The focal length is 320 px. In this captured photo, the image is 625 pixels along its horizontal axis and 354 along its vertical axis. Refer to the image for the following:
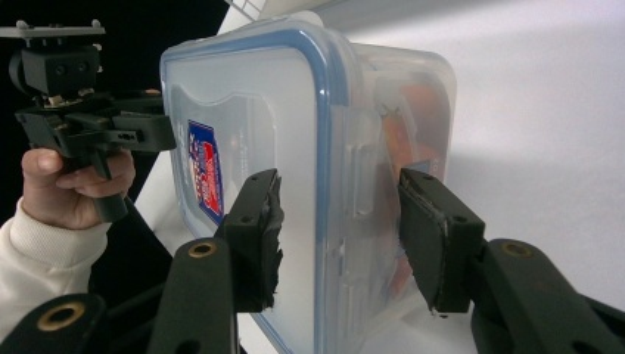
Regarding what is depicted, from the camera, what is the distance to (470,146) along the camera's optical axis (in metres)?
0.169

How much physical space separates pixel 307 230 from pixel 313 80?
41mm

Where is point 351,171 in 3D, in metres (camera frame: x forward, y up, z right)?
(0.082, 0.001, 0.010)

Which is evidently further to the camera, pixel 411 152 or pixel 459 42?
pixel 459 42

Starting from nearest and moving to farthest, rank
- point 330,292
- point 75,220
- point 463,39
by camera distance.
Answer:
1. point 330,292
2. point 463,39
3. point 75,220

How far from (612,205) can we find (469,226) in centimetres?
9.6

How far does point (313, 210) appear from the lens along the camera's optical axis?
8.7cm

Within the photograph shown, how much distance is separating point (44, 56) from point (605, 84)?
13.48 inches

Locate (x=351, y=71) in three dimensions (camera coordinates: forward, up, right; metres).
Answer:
(0.077, 0.025, 0.010)

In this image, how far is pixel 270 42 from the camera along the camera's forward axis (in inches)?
3.67

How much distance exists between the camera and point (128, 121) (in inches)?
8.13

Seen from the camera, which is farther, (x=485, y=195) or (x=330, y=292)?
(x=485, y=195)

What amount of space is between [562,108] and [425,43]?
100 millimetres

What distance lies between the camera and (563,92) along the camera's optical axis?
0.146 metres

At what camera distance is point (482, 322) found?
6.6cm

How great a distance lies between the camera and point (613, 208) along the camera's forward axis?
0.121 m

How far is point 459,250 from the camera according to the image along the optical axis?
0.231 ft

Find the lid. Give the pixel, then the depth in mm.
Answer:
(267, 111), 107 mm
